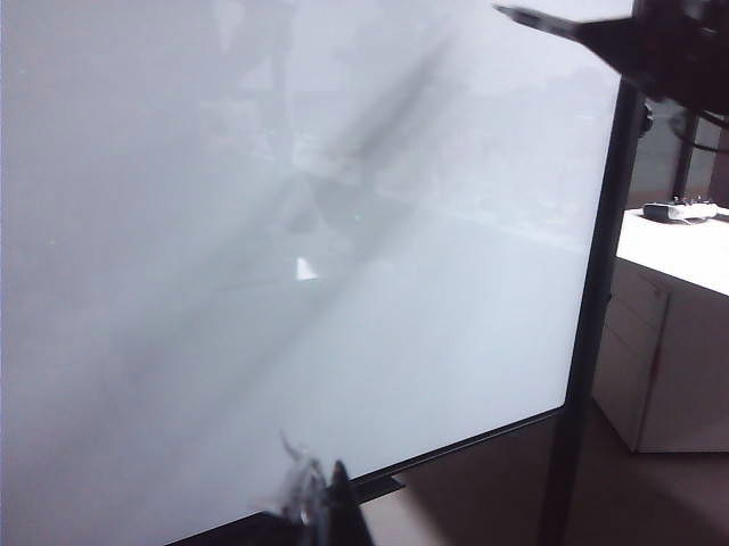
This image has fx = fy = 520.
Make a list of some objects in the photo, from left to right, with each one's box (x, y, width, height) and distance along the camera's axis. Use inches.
1. whiteboard: [2, 0, 617, 546], 21.0 in
2. white cabinet: [593, 212, 136, 240], 62.1 in

